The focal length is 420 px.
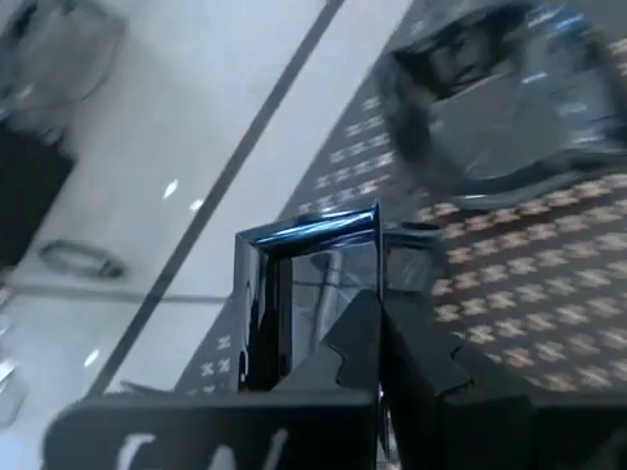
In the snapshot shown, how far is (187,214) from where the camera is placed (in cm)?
165.4

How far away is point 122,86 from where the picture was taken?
208.7 cm

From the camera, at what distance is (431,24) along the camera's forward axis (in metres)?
0.211

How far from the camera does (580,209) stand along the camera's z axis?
15.9 centimetres

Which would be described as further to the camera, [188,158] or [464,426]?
[188,158]

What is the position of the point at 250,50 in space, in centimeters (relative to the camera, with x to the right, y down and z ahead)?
(-25.7, -75.8, 175.9)

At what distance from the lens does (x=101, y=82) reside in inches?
85.54

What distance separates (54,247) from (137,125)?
2.121ft

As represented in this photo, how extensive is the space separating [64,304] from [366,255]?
202.2cm

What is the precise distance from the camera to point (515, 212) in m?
0.171

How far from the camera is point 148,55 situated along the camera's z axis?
81.42 inches

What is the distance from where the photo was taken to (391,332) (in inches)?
3.28

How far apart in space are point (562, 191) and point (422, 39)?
3.59 inches

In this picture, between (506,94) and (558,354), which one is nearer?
(558,354)

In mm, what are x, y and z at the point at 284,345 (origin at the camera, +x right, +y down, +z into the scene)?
(-9, 35, 134)

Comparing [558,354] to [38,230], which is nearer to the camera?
[558,354]

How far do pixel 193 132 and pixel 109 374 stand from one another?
986 mm

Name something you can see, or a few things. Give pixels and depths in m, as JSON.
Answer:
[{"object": "small square plate", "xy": [311, 294], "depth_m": 0.134}]
